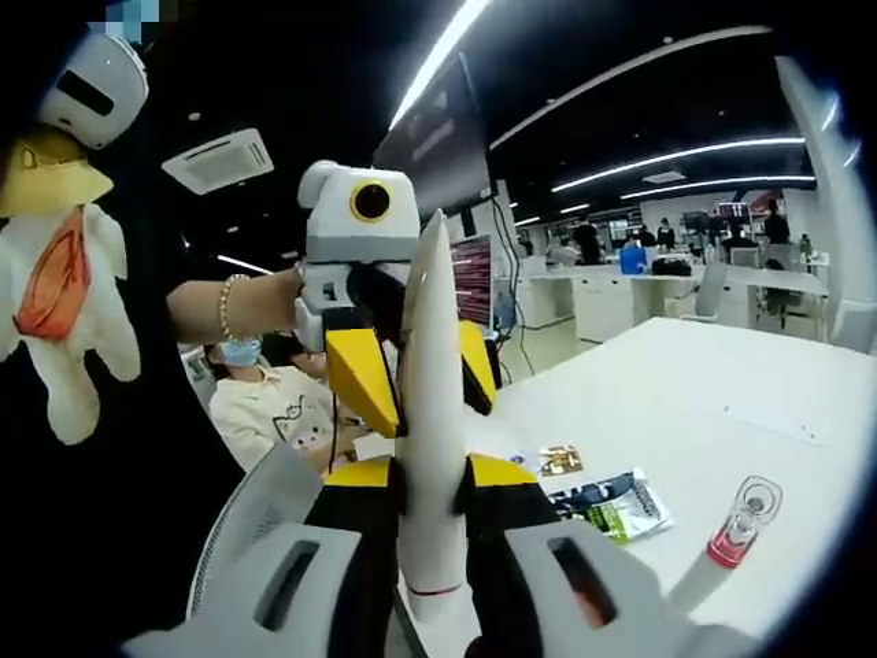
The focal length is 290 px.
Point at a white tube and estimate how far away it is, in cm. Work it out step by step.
Position in the image: (429, 411)
Edges: (403, 415), (462, 415)
Apparent size = 462 - 403 = 59 px
Actual size ≈ 2.1 cm
Depth = focal length * actual size / apparent size = 290 * 2.1 / 59 = 10.3 cm
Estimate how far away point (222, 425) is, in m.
0.555
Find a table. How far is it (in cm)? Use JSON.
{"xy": [658, 396], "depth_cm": 45.6}
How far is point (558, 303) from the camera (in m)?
3.819
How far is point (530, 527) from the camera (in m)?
0.060
